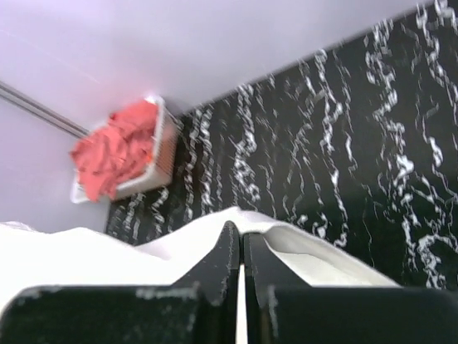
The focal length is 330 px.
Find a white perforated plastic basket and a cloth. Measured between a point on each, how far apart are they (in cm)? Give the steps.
White perforated plastic basket: at (156, 176), depth ≈ 83.5 cm
Cloth: at (114, 155), depth ≈ 85.3 cm
Gap in the image plane ≈ 12.9 cm
Depth gap = 85.3 - 83.5 = 1.8 cm
Total distance = √(gap in the image plane² + depth gap²) = √(12.9² + 1.8²) = 13.0 cm
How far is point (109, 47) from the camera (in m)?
0.755
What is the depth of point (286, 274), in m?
0.087
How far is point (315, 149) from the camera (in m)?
0.681
